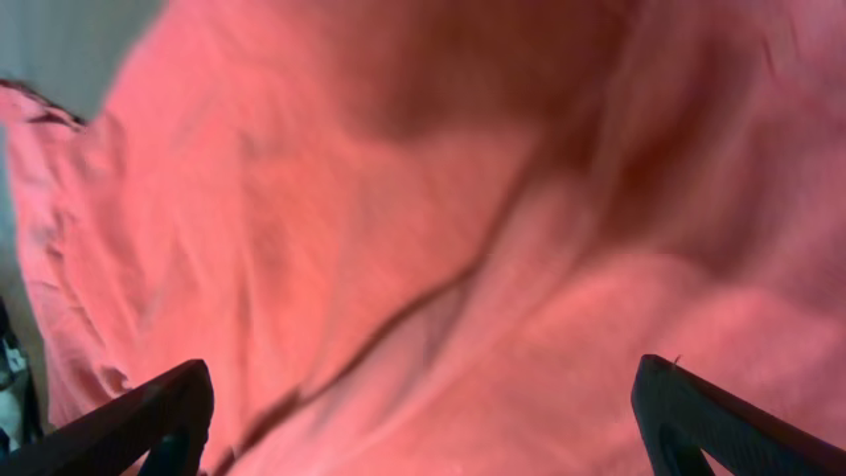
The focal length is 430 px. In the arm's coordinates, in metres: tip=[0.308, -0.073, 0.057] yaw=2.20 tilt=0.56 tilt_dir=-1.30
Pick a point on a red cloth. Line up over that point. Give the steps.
Red cloth: pixel (415, 204)
Spot straight below the gripper: (519, 294)
Error right in the picture ≈ -0.042 m
Error up in the picture ≈ 0.028 m
Picture right, in the arm's axes = (cos(yaw), sin(yaw)) = (cos(2.20), sin(2.20)) = (-0.589, 0.808)
Picture up, in the arm's axes = (-sin(yaw), cos(yaw)) = (-0.808, -0.589)
Move = error right * picture right + error up * picture up = -0.042 * (-0.589, 0.808) + 0.028 * (-0.808, -0.589) = (0.002, -0.050) m
Target = tip + move = (0.308, -0.073) + (0.002, -0.050) = (0.310, -0.123) m
Distance to move = sqrt(0.002^2 + (-0.050)^2) = 0.050 m
Lined up already (within 0.02 m)? 0.050 >= 0.02, so no
